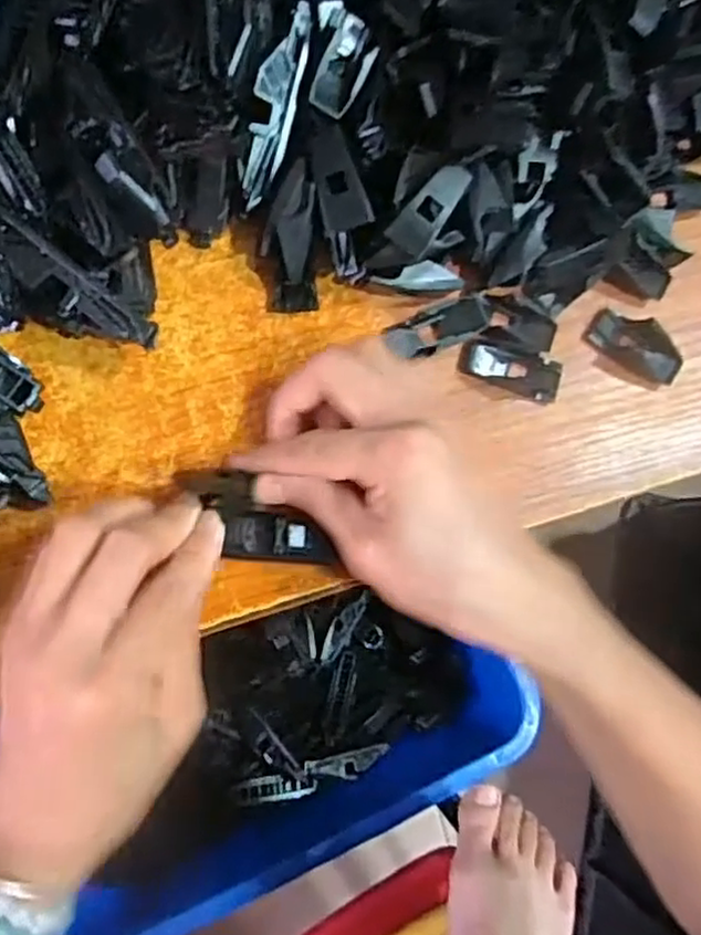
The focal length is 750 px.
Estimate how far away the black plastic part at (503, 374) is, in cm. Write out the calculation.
Opposite edges: (463, 349), (558, 387)
Real span: about 4.4 cm
Span in pixels = sqrt((558 - 463)^2 + (387 - 349)^2) = 102 px
Depth = focal length * real span / span in pixels = 750 * 4.4 / 102 = 32.4 cm
